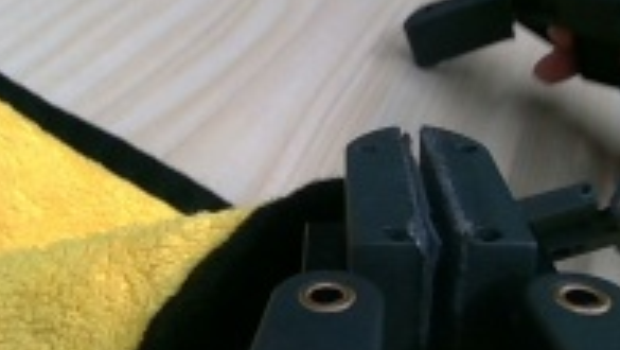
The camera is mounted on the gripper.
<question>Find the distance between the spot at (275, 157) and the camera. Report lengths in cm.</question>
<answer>21 centimeters.</answer>
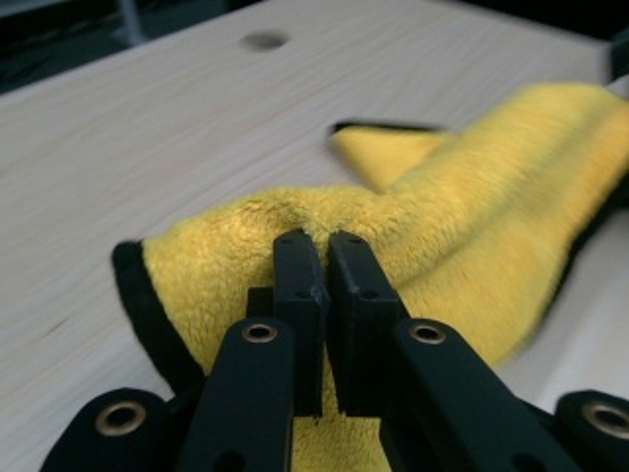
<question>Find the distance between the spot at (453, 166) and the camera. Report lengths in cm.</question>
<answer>18 centimeters.</answer>
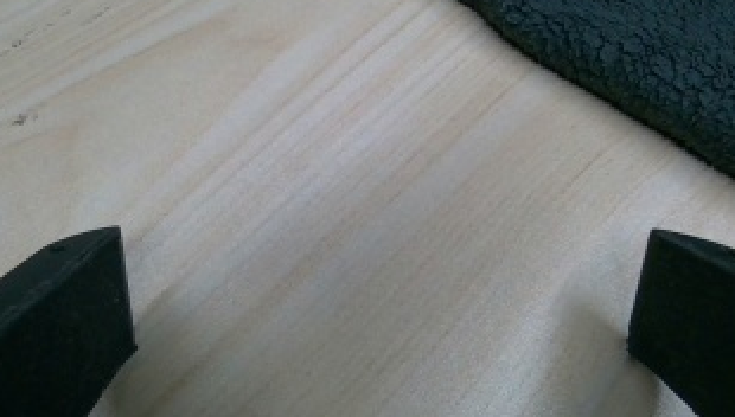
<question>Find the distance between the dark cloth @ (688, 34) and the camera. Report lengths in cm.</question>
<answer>13 centimeters.</answer>
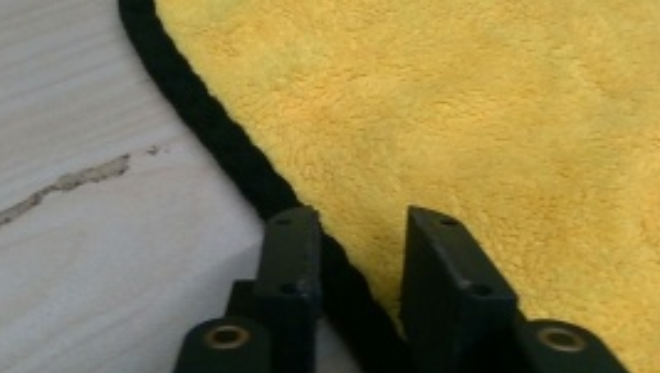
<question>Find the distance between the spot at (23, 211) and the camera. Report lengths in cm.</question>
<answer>12 centimeters.</answer>
